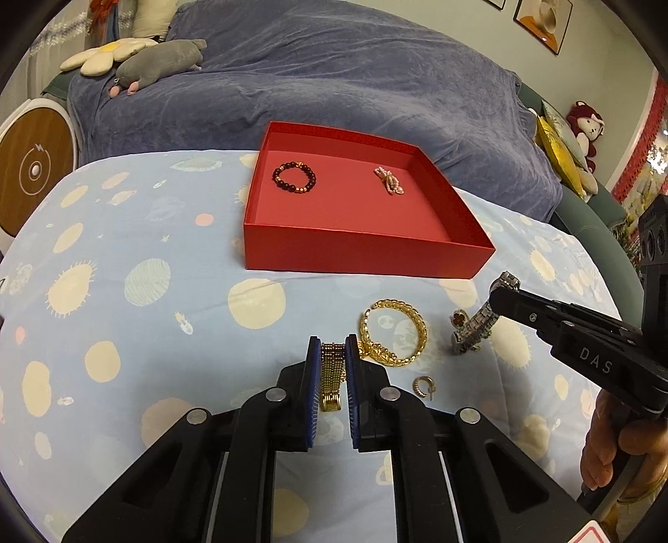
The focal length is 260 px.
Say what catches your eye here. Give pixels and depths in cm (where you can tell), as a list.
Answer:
- tiny gold hoop (423, 386)
- spotty blue cloth (125, 250): 18.8 cm
- dark bead bracelet (294, 176)
- small dark red flower charm (458, 317): 22.0 cm
- gold mesh bracelet (331, 376)
- wide gold bangle (393, 333)

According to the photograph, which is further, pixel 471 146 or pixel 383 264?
pixel 471 146

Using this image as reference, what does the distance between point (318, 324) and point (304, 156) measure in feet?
0.901

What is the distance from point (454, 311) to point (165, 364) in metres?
0.250

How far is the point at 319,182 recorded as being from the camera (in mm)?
314

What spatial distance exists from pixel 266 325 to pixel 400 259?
125 mm

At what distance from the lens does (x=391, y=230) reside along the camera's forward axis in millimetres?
286

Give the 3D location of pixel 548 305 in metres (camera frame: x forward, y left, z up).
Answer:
(0.120, -0.132, -0.015)

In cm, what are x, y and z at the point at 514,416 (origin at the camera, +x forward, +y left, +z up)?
(17.0, -16.3, -12.3)

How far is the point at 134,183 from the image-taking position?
0.810ft

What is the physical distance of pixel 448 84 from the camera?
2.997 ft

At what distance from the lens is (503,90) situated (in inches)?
37.90

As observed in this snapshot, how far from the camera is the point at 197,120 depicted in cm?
61.5

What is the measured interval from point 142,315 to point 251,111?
731 mm

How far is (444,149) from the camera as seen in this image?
0.756 m

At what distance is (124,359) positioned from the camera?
0.134 meters

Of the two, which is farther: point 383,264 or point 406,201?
point 406,201

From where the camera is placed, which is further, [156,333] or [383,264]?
[383,264]
